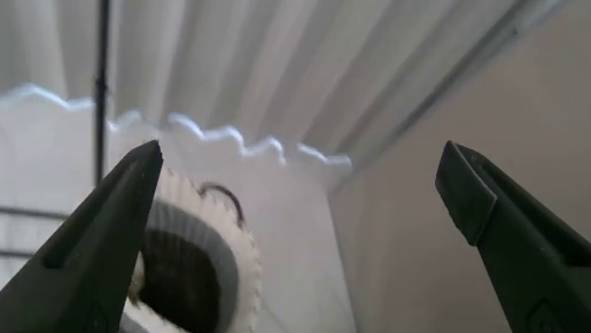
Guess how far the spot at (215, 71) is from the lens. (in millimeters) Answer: Approx. 1348 millimeters.
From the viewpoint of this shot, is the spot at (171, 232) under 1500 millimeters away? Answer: Yes.
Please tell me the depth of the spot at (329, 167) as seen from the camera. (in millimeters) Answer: Approx. 1800 millimeters.
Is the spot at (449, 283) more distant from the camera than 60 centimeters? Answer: Yes.
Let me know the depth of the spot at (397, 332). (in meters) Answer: Approx. 1.252 meters.
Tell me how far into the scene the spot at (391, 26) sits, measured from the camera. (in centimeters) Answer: Approx. 130.0 centimeters.
